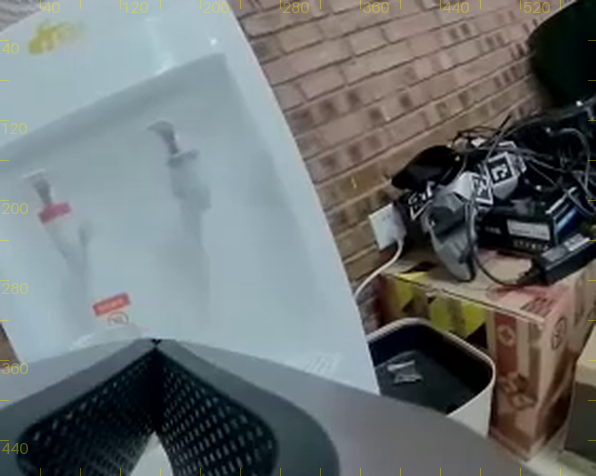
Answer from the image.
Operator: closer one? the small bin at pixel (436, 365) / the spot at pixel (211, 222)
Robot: the spot at pixel (211, 222)
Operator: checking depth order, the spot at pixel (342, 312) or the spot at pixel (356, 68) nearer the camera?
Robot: the spot at pixel (342, 312)
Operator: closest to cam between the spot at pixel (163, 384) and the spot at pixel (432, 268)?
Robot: the spot at pixel (163, 384)
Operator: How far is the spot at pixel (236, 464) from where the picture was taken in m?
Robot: 0.075 m
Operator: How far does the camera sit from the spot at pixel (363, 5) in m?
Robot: 0.750 m
